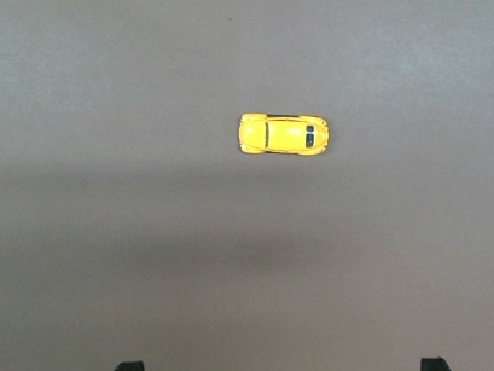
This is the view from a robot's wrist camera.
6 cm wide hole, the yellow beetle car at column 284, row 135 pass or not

yes

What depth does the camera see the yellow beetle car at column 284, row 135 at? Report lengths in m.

That's 0.532 m.

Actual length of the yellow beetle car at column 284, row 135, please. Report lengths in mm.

Roughly 105 mm.

